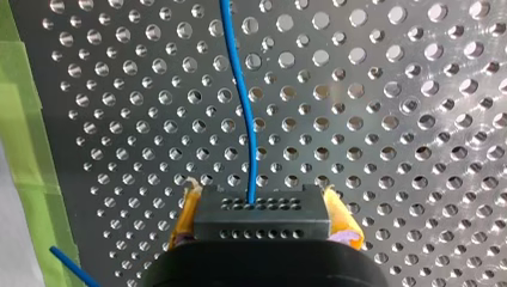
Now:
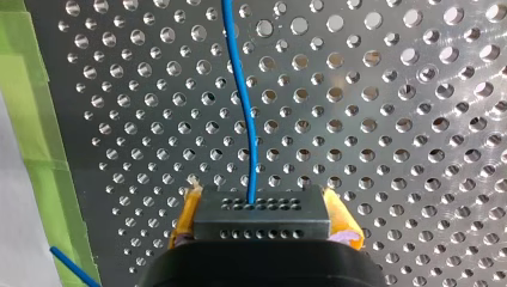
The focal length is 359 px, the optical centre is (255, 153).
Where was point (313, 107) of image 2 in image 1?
[300, 104]
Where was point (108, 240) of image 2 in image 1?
[93, 244]
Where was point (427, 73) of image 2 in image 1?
[413, 71]
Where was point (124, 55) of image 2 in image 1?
[110, 53]
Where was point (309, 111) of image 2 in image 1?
[295, 109]
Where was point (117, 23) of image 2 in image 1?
[102, 20]
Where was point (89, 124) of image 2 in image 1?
[73, 124]
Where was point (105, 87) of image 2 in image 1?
[90, 86]
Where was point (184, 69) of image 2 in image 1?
[170, 68]
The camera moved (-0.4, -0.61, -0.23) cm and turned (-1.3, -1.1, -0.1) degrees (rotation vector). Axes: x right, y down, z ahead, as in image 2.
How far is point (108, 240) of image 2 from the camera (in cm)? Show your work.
Same point in image 1: (93, 244)
Lens distortion: small
With the camera's turn undone = (93, 244) rotated by (1.3, 1.1, 0.1) degrees = (102, 234)
Disparity in x = 102 - 108 = -6 px, too small to triangulate
Depth by eye ≈ 30.5 cm
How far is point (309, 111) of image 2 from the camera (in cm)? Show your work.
Same point in image 1: (295, 109)
Lens distortion: small
With the camera's turn undone = (295, 109) rotated by (1.3, 1.1, 0.1) degrees = (302, 101)
Disparity in y = 101 - 111 = -10 px
Pixels from centre = 101 - 153 = -52 px
Depth = (focal length · move down - pixels from centre · move ahead) / disparity = (359 · (-0.61) - (-52) · (-0.23)) / (-10) = (-218.99 - 11.96) / (-10) = -230.95 / (-10) = 23.1 cm
